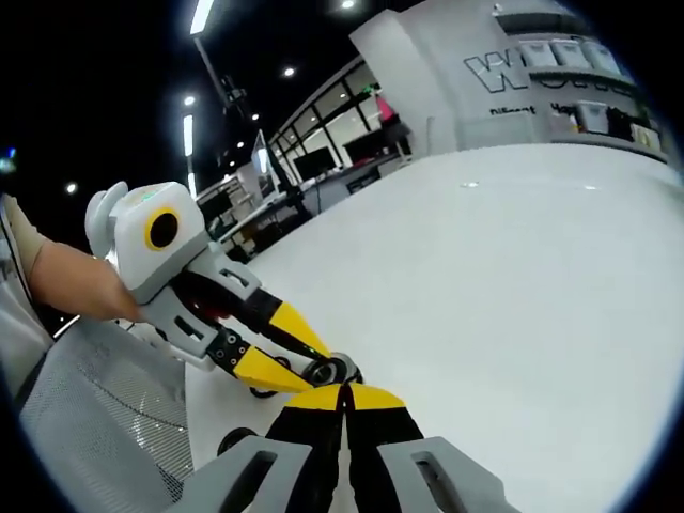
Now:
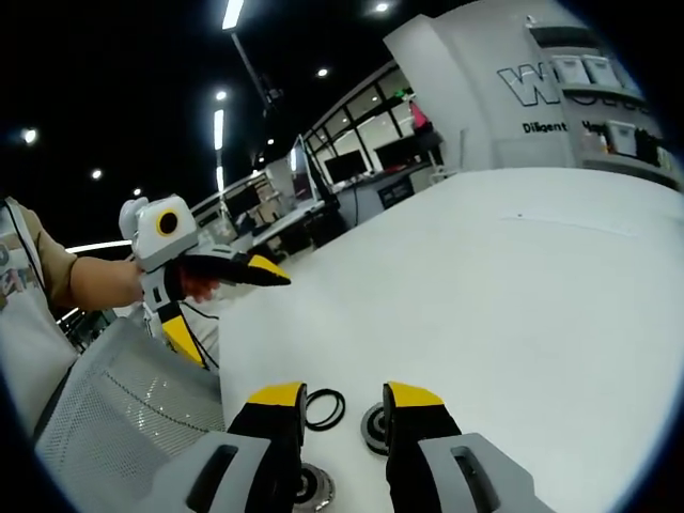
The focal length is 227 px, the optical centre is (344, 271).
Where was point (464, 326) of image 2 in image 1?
[420, 282]
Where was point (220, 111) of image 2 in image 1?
[189, 117]
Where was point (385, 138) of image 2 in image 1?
[353, 134]
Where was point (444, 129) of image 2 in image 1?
[411, 121]
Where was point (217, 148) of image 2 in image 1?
[187, 154]
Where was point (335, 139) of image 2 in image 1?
[304, 138]
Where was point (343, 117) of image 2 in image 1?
[312, 115]
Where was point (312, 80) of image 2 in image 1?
[279, 80]
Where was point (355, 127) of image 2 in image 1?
[324, 125]
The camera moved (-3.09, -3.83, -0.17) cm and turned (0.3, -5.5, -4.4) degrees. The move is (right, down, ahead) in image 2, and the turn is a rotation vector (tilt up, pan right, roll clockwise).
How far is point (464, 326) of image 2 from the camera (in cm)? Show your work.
Match in image 1: (420, 282)
Lens distortion: too large to triangulate
Estimated depth ≈ 20.4 cm
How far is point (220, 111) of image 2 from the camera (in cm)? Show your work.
Match in image 1: (189, 117)
Lens distortion: too large to triangulate
Estimated depth ≈ 190.7 cm
